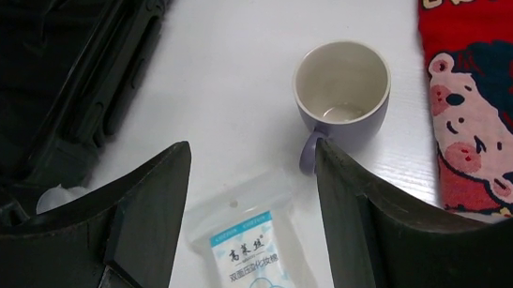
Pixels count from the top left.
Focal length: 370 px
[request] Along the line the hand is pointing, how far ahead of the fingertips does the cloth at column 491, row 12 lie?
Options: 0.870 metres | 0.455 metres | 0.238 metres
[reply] 0.238 metres
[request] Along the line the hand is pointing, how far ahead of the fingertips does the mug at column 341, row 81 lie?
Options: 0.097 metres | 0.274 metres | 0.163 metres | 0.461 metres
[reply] 0.163 metres
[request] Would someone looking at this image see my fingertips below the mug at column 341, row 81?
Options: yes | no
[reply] yes
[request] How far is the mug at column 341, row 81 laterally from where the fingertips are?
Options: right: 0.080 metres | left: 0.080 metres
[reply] right: 0.080 metres
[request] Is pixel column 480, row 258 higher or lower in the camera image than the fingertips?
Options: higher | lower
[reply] lower
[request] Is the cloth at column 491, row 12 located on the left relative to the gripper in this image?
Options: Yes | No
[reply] No
